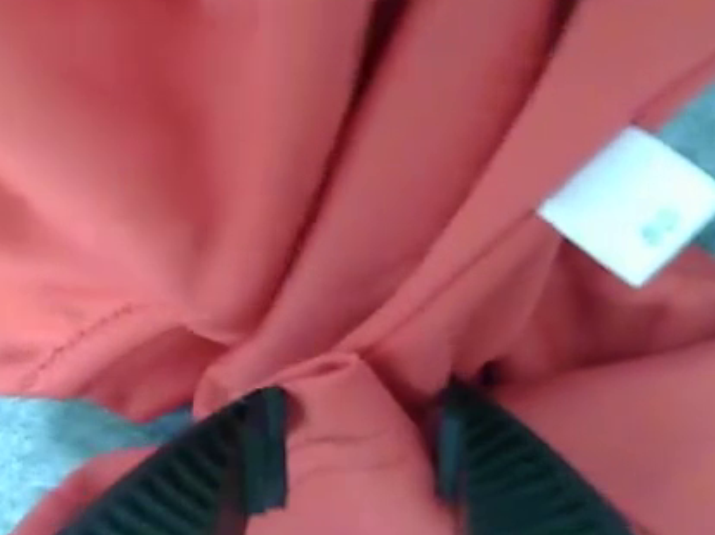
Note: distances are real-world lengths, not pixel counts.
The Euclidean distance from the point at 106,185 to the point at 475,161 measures 56 millimetres.
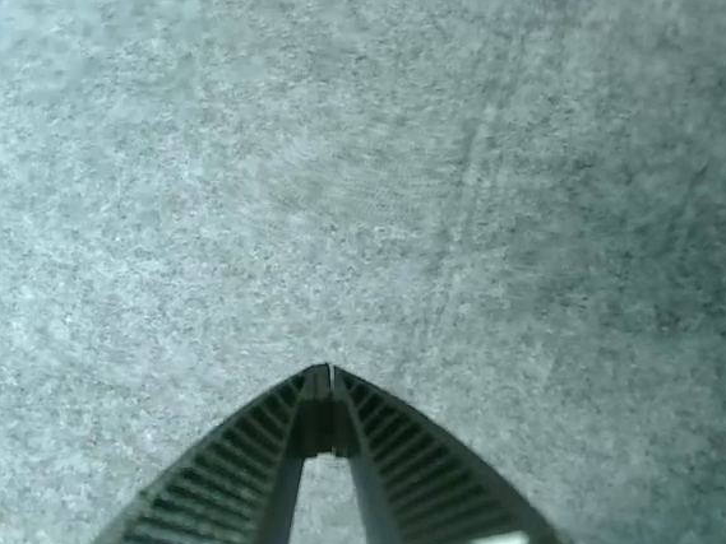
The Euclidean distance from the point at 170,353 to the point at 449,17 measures 177 millimetres.
